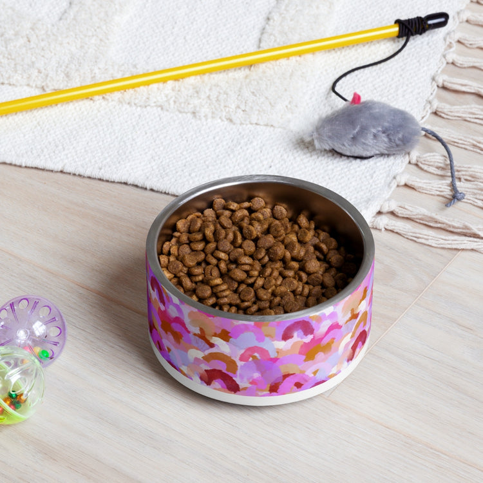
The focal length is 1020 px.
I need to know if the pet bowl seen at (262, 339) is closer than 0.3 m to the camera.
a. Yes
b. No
b

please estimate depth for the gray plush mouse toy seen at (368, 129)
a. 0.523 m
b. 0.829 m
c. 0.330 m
b

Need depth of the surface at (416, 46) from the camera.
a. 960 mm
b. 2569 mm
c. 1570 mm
a

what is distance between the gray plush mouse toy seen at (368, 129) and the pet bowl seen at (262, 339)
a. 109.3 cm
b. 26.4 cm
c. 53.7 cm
b

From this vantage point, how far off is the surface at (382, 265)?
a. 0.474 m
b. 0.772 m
b

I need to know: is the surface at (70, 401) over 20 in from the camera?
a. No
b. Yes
b

